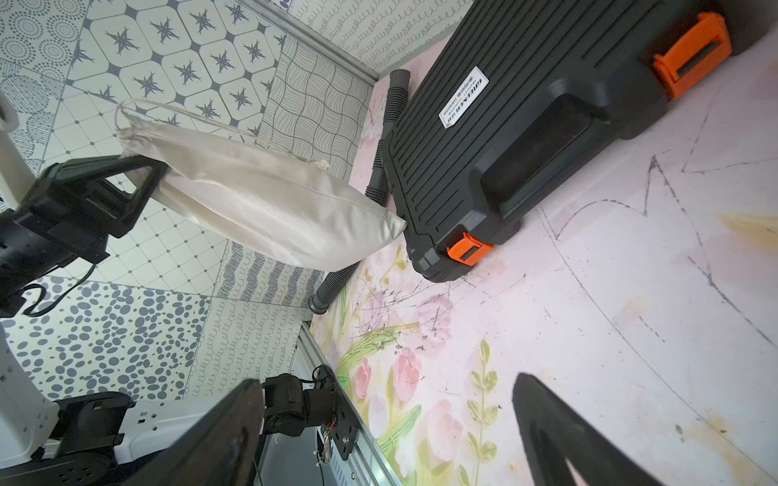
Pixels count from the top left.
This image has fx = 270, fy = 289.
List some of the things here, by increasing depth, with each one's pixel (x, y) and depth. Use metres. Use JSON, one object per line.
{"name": "black plastic tool case", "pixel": [568, 79], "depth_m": 0.238}
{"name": "black corrugated hose", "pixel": [377, 190], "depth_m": 0.570}

